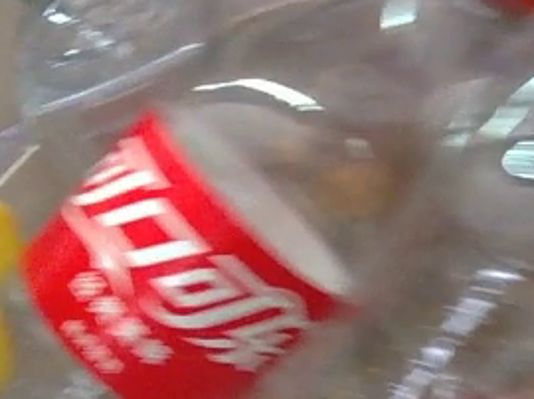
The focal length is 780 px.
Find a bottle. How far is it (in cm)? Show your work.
Position in the image: (226, 228)
Opposite edges: (85, 180), (264, 370)
Size in pixels = √((264 − 85)² + (370 − 180)²) = 261 px
Real size ≈ 5.3 cm
Depth = focal length × real size / size in pixels = 780 × 5.3 / 261 = 15.8 cm
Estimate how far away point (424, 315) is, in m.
0.142
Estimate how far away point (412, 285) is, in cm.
14.6
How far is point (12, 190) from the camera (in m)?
0.258
